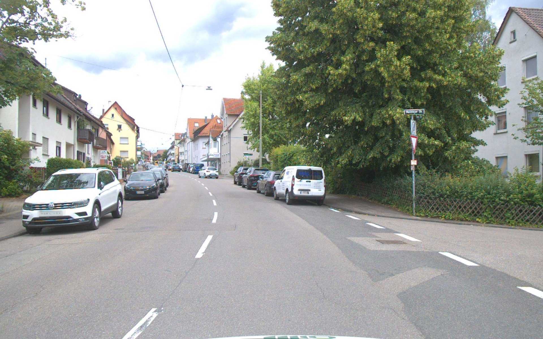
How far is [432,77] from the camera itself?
20.1m

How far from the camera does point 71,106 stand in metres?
43.5

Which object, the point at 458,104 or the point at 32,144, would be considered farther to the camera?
the point at 32,144

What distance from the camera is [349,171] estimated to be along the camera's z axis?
2599cm

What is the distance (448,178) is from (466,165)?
2.15 m

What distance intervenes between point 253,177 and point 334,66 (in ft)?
43.6

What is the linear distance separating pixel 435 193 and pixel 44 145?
2845 cm

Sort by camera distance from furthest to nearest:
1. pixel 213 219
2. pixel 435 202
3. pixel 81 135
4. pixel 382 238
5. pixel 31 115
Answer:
pixel 81 135, pixel 31 115, pixel 435 202, pixel 213 219, pixel 382 238

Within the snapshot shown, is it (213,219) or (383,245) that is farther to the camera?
(213,219)

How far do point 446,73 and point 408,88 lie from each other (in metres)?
1.85

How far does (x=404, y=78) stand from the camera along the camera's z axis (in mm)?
19436

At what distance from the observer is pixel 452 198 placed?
59.1 feet

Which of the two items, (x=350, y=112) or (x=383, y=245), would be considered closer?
(x=383, y=245)

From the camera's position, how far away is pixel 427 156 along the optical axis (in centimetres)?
2195

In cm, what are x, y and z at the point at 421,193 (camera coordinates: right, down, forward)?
(598, 105, 1871)

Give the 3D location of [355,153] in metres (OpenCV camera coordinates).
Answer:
(3.62, -0.59, 20.93)

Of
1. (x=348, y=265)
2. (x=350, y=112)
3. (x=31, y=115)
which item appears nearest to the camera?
(x=348, y=265)

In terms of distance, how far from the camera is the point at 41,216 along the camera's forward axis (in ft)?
38.2

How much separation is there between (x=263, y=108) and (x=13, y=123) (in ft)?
121

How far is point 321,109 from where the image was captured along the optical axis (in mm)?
21964

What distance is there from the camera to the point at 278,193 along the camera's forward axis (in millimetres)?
23988

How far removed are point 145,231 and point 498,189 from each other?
516 inches

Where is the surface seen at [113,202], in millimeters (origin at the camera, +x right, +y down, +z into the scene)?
(-5159, 1074, 14530)
